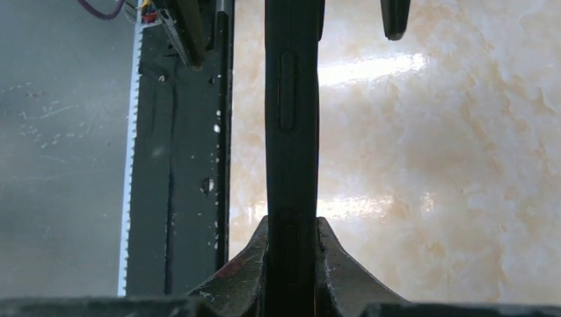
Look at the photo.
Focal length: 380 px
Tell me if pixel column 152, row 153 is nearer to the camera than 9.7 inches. No
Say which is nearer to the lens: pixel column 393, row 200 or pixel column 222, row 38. Pixel column 393, row 200
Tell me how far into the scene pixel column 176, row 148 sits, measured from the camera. Around 18 inches
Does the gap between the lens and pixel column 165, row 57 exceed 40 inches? No
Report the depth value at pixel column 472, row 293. Around 12 inches
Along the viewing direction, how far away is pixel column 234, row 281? Around 3 inches
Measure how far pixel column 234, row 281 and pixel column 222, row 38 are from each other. Around 16 inches
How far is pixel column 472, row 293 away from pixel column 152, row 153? Around 15 inches
